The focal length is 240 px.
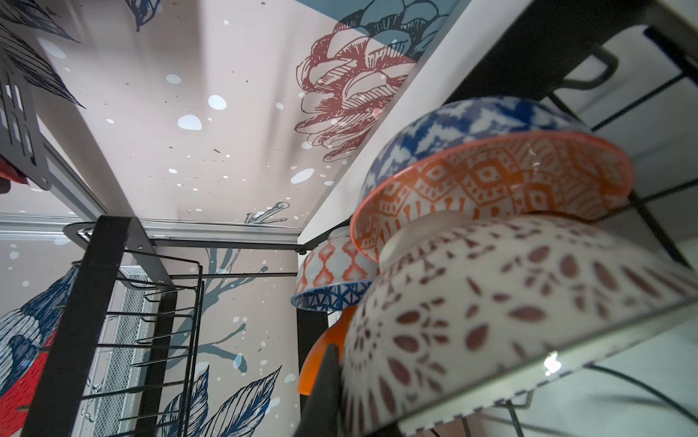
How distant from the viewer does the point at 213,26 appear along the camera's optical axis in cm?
25.5

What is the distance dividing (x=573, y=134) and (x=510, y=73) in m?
0.062

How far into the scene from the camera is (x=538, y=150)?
0.125 metres

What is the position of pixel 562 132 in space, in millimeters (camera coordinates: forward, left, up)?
(72, -63, 23)

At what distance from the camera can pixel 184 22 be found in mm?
249

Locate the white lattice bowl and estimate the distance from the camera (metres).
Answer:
[509, 303], 0.049 metres

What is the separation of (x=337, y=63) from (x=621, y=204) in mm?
289

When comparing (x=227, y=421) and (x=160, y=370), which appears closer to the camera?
(x=160, y=370)

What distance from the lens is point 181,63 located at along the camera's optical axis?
0.936ft

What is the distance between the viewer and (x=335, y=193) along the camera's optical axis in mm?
462

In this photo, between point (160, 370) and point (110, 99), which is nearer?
point (160, 370)

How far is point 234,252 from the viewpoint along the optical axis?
666mm

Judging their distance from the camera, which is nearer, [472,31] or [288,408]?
[472,31]

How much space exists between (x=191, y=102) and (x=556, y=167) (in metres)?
0.396

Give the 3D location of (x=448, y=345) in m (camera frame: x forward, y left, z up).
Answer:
(0.049, -0.020, -0.024)

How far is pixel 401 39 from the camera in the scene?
27.8 centimetres

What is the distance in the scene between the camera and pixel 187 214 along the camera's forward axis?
0.588 metres

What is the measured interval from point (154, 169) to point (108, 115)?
0.119 metres
